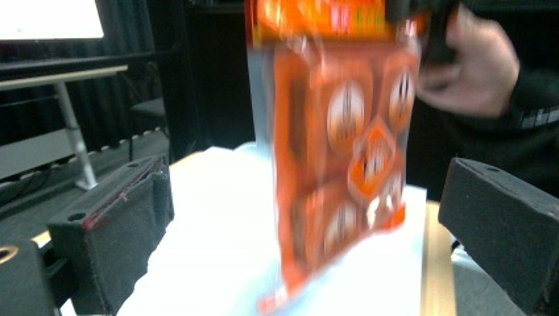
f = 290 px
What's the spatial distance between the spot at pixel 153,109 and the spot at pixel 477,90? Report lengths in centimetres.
176.8
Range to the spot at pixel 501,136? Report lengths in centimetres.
30.3
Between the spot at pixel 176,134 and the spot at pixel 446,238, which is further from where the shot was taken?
spot at pixel 176,134
